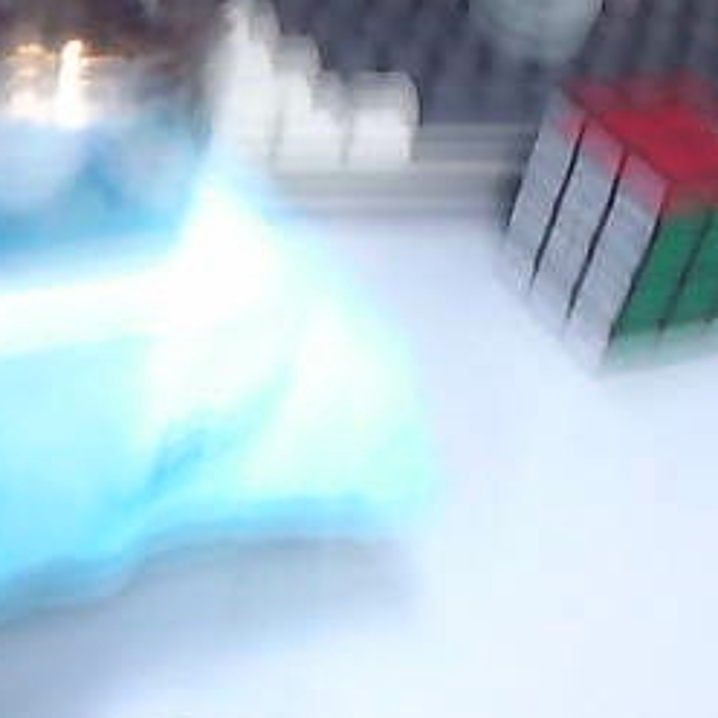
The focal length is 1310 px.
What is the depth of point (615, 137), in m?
0.37
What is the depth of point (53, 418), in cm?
25.0
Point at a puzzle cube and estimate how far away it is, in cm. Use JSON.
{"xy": [644, 233], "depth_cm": 35.7}
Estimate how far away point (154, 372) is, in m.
0.27
